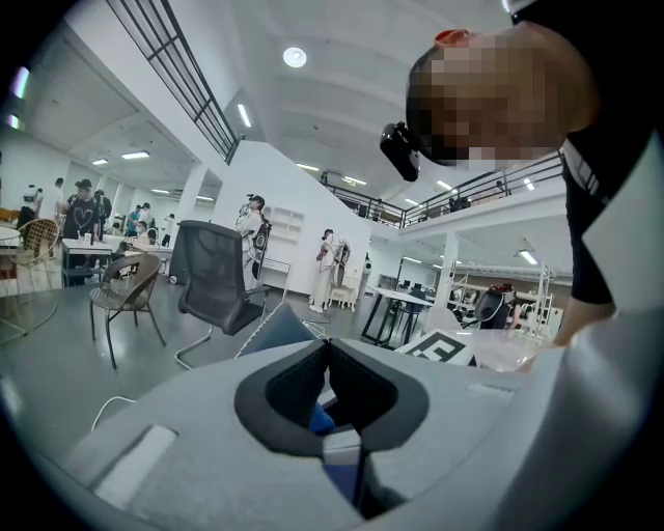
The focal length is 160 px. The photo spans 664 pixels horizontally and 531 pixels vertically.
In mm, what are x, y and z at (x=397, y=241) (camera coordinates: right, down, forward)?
(2489, -867, 5633)

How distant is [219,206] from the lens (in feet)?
10.675

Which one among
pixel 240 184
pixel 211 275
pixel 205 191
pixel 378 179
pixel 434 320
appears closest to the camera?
pixel 211 275

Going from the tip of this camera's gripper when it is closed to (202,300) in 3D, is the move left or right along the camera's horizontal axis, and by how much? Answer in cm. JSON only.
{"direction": "left", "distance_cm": 81.8}

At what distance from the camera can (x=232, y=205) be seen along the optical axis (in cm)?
330.9

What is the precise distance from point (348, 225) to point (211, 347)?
3523mm

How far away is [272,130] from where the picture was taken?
187.54 inches

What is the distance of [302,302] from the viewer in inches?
128.78

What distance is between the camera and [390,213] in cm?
616.3

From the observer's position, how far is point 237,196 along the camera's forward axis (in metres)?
3.320

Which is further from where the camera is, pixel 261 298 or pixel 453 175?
pixel 453 175

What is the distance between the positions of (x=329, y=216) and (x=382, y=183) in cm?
568.9

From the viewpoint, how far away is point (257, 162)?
11.122ft

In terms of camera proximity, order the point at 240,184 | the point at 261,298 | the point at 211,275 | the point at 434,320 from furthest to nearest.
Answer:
the point at 240,184, the point at 261,298, the point at 434,320, the point at 211,275

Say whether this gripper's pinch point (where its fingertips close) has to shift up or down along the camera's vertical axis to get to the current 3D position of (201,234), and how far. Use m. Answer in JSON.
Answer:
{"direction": "up", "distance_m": 0.211}

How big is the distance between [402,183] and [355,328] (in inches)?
291.41

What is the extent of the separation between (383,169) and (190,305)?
818.3 centimetres

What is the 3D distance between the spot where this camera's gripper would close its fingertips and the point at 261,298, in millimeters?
3101

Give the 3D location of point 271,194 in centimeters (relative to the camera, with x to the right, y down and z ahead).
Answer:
(-147.2, -168.6, 346.1)

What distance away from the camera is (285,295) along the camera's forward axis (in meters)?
3.438

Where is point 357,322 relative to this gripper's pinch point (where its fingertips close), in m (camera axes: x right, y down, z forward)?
(0.472, 1.055, 2.740)

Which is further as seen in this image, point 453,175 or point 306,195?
point 453,175

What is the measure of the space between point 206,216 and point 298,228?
4.421 metres

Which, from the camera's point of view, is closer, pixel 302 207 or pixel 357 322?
pixel 357 322

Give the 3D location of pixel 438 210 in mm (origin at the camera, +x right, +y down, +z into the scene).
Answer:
(3807, -1941, 4823)

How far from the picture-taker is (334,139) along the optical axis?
551.1 centimetres

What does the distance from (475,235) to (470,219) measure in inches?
36.81
